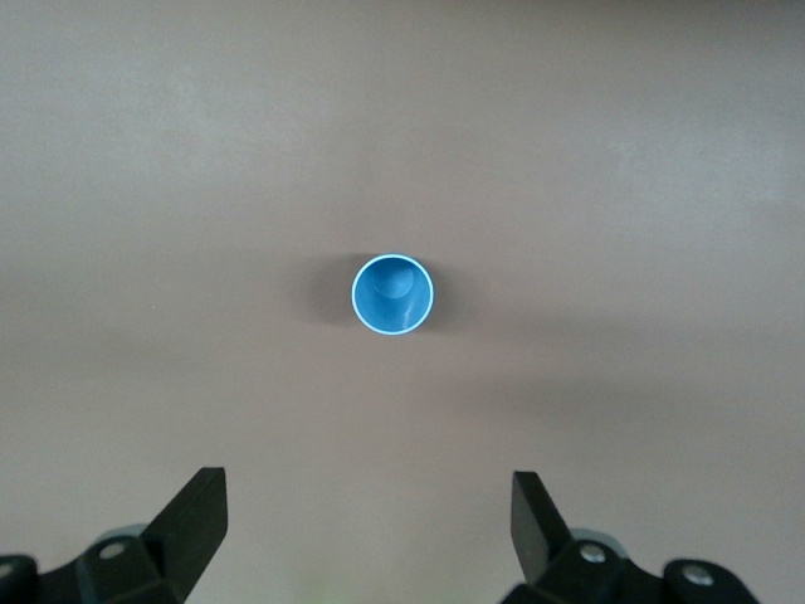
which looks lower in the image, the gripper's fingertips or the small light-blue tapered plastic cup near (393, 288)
The gripper's fingertips.
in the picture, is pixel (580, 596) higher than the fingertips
No.
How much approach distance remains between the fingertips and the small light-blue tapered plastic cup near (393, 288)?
412 millimeters.
